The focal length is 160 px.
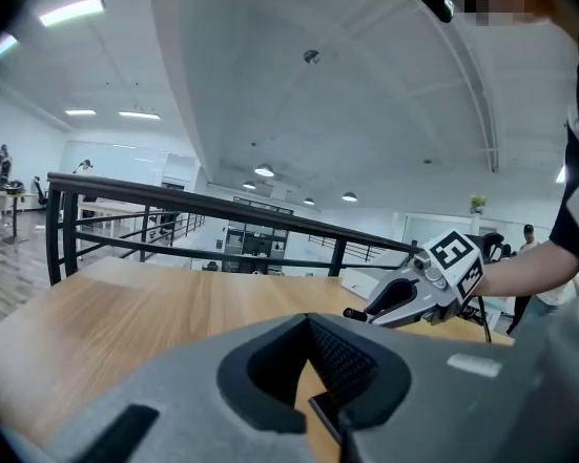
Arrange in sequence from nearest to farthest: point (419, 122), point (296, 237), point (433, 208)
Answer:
point (419, 122)
point (433, 208)
point (296, 237)

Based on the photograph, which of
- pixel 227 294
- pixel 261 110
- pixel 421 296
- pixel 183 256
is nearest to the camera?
pixel 421 296

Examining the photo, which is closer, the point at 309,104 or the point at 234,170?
the point at 309,104

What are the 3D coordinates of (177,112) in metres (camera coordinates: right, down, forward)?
(-2.734, -2.829, 2.911)

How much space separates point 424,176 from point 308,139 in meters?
3.65

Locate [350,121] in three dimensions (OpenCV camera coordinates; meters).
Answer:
(1.325, -2.524, 3.032)

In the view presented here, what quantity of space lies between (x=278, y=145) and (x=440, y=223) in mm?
5691

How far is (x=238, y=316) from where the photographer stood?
1.055 feet

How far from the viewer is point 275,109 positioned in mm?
3107

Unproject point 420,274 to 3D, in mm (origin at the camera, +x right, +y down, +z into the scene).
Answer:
(208, 68, 199)

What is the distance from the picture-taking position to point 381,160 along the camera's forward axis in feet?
13.42

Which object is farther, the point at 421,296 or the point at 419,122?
the point at 419,122

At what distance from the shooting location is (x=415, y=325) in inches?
13.60

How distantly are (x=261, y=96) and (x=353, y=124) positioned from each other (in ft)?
6.94

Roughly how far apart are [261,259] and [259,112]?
3904 millimetres

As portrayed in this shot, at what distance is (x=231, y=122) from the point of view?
3615 millimetres

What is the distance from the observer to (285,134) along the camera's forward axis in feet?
13.29

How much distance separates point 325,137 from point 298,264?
4.14 m

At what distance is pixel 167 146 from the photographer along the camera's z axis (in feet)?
12.18

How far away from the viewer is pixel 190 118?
1.85 m

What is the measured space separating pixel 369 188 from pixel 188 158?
6.12 m

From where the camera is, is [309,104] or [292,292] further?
[309,104]

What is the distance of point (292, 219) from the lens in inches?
29.91
